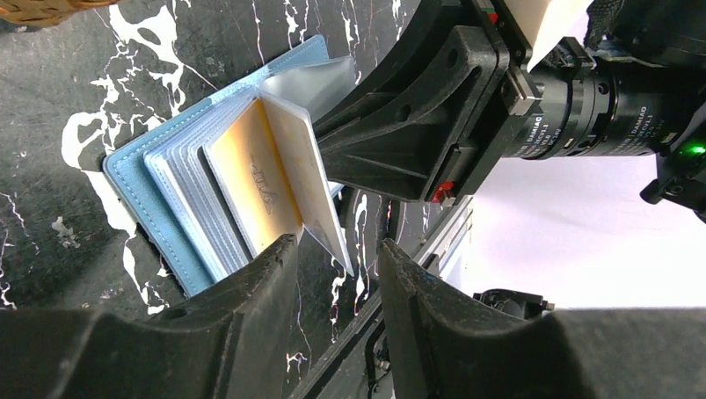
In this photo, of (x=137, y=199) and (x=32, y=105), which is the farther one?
(x=137, y=199)

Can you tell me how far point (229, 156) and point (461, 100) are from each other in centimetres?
10.3

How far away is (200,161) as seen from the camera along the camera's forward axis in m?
0.154

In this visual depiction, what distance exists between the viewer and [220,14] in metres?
0.178

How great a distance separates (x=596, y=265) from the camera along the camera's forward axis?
61.4 cm

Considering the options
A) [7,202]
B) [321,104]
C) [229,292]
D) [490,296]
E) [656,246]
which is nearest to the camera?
[229,292]

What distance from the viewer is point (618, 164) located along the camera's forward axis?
54.8 centimetres

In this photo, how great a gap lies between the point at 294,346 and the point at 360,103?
0.573 ft

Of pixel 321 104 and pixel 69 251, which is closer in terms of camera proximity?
pixel 69 251

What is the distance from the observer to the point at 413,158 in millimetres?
205

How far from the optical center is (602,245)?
1.965ft

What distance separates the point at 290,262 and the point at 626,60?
188 mm

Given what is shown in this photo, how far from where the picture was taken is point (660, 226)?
549 millimetres

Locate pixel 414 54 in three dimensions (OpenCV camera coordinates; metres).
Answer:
(0.029, -0.069, 0.182)

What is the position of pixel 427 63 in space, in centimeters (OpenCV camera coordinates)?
(3.6, -6.6, 18.6)

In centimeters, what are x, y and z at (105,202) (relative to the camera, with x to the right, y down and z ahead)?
(-9.5, 0.1, 14.2)

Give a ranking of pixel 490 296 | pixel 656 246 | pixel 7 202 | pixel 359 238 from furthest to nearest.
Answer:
pixel 656 246 → pixel 490 296 → pixel 359 238 → pixel 7 202

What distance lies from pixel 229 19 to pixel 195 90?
41 mm

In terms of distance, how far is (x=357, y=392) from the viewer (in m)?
0.374

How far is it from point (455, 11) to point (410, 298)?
0.136 metres

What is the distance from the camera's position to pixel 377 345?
38.3 cm

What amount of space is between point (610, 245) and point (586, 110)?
0.511 meters

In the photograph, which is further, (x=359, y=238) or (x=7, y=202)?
(x=359, y=238)
